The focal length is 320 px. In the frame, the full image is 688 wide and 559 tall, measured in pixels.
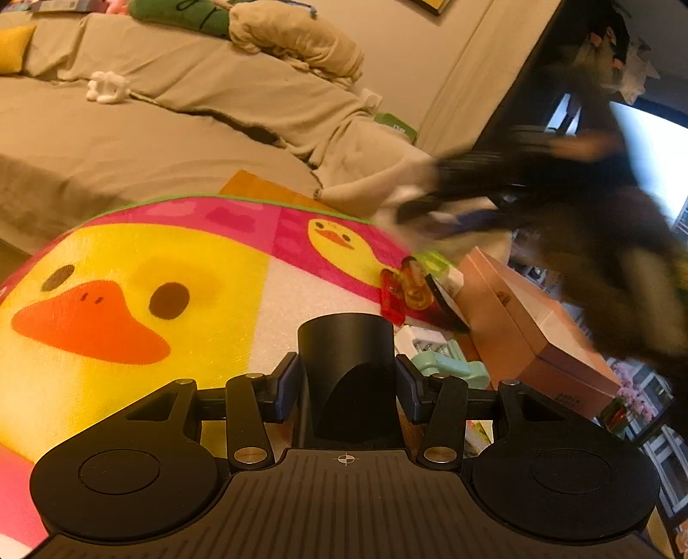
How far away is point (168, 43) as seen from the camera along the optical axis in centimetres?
68.1

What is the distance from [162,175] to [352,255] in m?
0.350

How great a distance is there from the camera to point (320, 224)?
0.364 m

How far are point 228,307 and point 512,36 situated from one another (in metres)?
1.039

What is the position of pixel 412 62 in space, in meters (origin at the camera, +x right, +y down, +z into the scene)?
(0.271, -0.880, 1.042)

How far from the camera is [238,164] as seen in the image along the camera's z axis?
0.604 metres

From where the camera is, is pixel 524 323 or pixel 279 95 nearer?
pixel 524 323

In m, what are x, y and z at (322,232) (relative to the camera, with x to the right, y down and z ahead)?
(-0.023, -0.056, 0.348)

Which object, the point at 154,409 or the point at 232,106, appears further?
the point at 232,106

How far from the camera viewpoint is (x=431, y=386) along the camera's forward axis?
0.101 m

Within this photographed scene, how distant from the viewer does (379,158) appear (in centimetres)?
59.7

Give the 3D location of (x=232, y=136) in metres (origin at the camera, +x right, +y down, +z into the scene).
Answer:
(-0.298, -0.390, 0.758)

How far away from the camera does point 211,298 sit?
0.180m

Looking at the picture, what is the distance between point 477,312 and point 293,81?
0.891m

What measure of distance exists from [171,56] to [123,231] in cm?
91.5

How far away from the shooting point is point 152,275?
0.171 m

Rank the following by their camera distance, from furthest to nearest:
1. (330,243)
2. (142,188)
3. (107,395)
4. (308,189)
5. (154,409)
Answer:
(308,189)
(142,188)
(330,243)
(107,395)
(154,409)

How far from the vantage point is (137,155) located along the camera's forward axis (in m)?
0.445

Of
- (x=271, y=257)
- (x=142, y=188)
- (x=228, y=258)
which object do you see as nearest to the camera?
(x=228, y=258)

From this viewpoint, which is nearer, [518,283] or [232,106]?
[518,283]

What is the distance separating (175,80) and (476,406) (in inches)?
43.45

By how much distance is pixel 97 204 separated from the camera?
0.366 meters

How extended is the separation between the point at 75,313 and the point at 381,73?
127.9 cm
